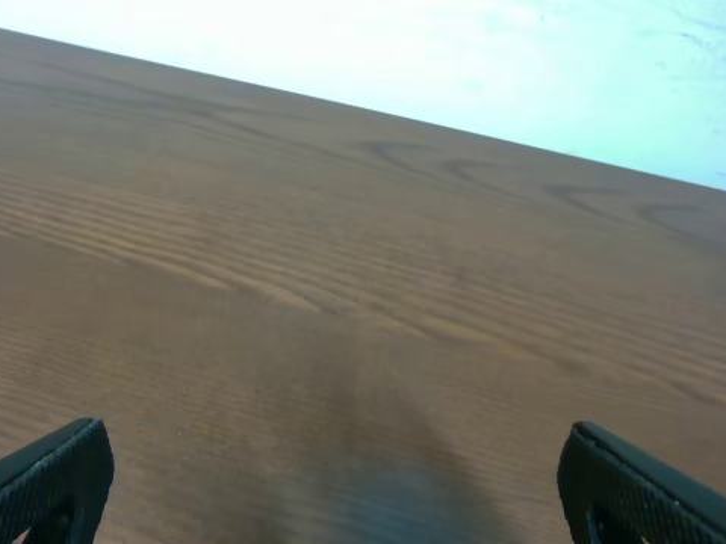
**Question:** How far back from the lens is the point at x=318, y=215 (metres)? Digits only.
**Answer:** 0.412

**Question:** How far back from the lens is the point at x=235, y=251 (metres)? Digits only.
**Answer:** 0.358

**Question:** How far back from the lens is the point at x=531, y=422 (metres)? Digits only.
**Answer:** 0.294

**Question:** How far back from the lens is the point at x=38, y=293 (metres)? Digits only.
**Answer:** 0.292

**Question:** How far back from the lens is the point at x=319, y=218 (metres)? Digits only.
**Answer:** 0.410

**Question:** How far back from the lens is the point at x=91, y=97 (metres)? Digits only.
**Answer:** 0.499

